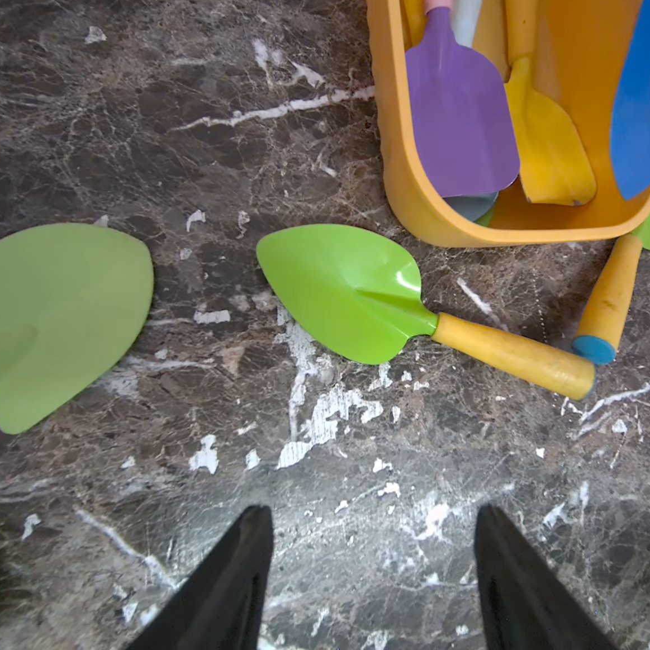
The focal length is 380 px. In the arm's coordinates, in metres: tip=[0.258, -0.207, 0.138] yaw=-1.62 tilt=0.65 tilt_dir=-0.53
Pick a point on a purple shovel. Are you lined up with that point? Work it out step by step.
Purple shovel: at (465, 134)
Going straight down, the gripper lands at: (299, 429)
Error right in the image ≈ 0.089 m
Error up in the image ≈ 0.162 m
Image right, in the arm's axes = (cos(yaw), sin(yaw)) = (cos(-1.62), sin(-1.62)) = (-0.049, -0.999)
Image up, in the arm's axes = (-sin(yaw), cos(yaw)) = (0.999, -0.049)
Move = error right × image right + error up × image up = 0.089 × (-0.049, -0.999) + 0.162 × (0.999, -0.049) = (0.157, -0.097) m
Target = tip + move = (0.258, -0.207) + (0.157, -0.097) = (0.415, -0.304) m
Length of the move = √(0.157² + (-0.097)²) = 0.185 m
Lined up (within 0.02 m)? 0.185 ≥ 0.02, so no
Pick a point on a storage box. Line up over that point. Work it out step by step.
Storage box: at (584, 41)
Going straight down, the gripper lands at: (299, 429)
Error right in the image ≈ 0.173 m
Error up in the image ≈ 0.229 m
Image right, in the arm's axes = (cos(yaw), sin(yaw)) = (cos(-1.62), sin(-1.62)) = (-0.049, -0.999)
Image up, in the arm's axes = (-sin(yaw), cos(yaw)) = (0.999, -0.049)
Move = error right × image right + error up × image up = 0.173 × (-0.049, -0.999) + 0.229 × (0.999, -0.049) = (0.220, -0.184) m
Target = tip + move = (0.258, -0.207) + (0.220, -0.184) = (0.478, -0.391) m
Length of the move = √(0.220² + (-0.184)²) = 0.287 m
Lined up to begin with (within 0.02 m)? 0.287 ≥ 0.02, so no
